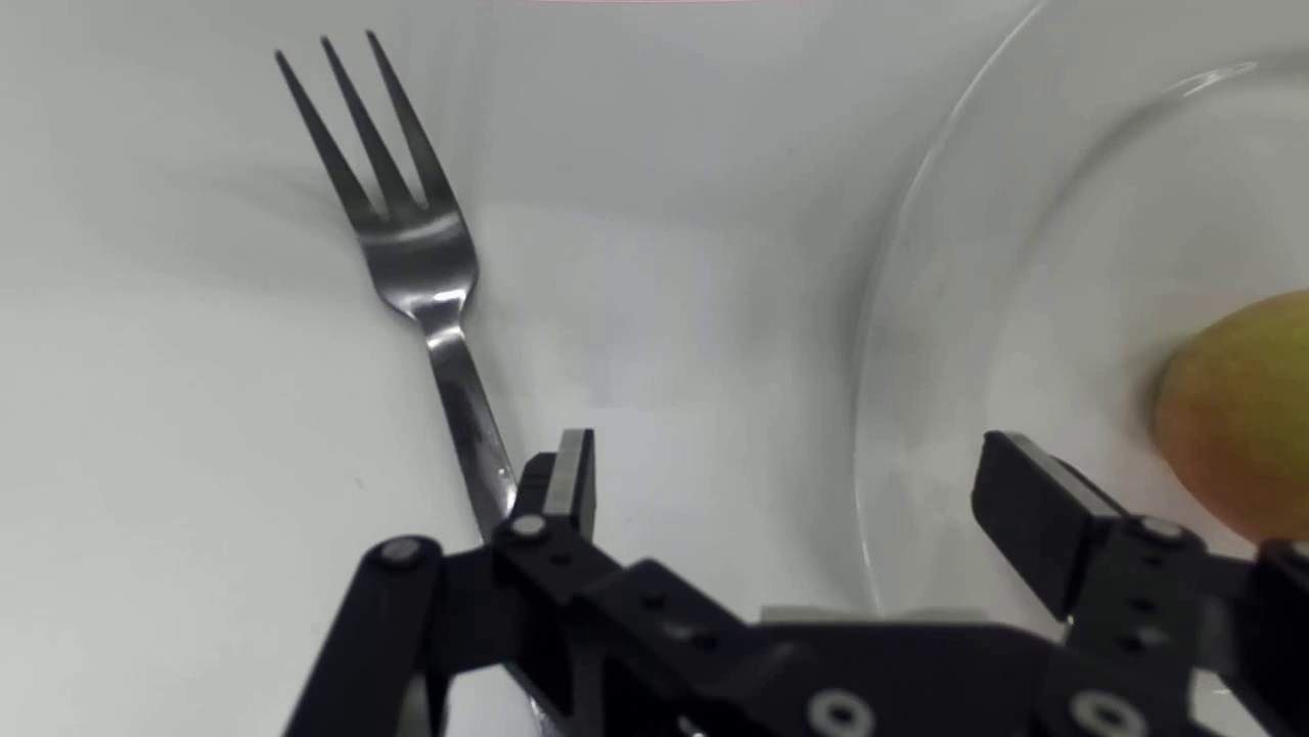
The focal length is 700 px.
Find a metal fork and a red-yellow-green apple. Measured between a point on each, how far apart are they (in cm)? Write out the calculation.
Metal fork: at (419, 256), depth ≈ 16.8 cm
Red-yellow-green apple: at (1243, 415), depth ≈ 16.3 cm
Offset across the image ≈ 19.7 cm
Depth offset = 16.8 - 16.3 = 0.5 cm
Straight-line distance = √(offset across the image² + depth offset²) = √(19.7² + 0.5²) = 19.7 cm
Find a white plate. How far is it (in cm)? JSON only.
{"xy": [919, 318], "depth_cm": 18.2}
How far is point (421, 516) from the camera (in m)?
0.179
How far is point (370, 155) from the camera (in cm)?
16.1
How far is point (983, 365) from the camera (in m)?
0.188
